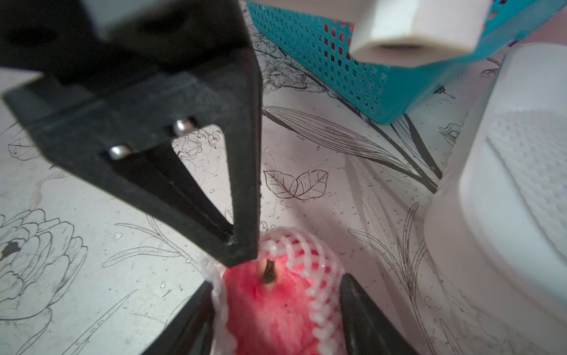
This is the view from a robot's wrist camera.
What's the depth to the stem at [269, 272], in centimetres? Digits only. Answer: 9.4
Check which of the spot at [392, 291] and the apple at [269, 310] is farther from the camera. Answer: spot at [392, 291]
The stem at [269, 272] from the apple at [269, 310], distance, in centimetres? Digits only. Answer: 1.4
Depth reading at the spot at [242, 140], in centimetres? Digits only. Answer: 6.3
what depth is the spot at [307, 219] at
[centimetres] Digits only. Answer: 18.3
